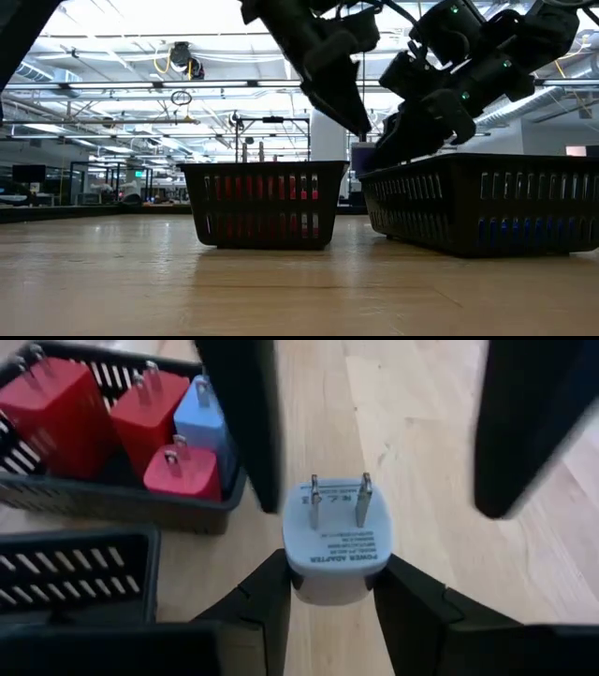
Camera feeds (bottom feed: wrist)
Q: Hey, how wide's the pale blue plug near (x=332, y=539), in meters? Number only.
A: 0.030
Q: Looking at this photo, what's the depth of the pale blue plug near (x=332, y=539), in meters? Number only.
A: 0.085
